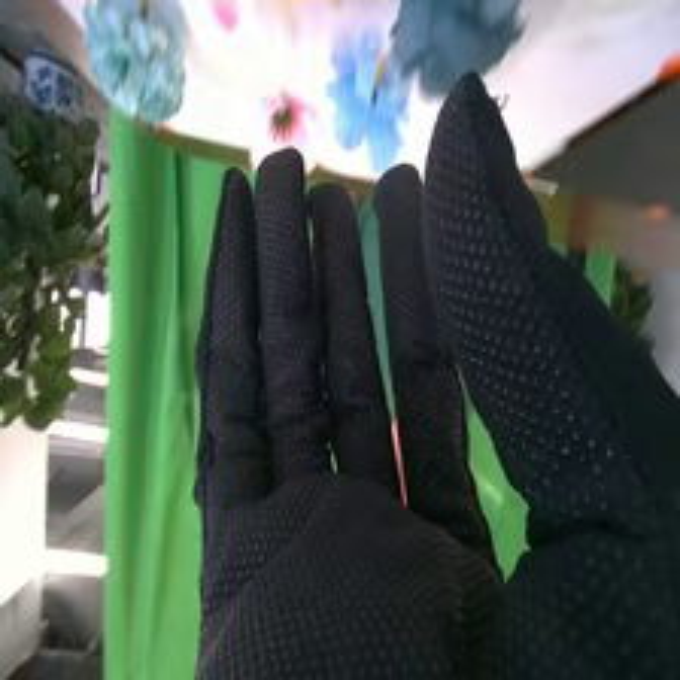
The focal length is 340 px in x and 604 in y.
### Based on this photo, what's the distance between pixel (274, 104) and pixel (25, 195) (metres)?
3.14

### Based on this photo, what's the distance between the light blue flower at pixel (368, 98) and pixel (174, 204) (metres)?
1.27

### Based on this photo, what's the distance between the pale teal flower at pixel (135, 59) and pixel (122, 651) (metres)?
1.53

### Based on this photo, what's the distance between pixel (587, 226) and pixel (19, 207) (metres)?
3.30

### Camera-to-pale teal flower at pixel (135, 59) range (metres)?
0.16

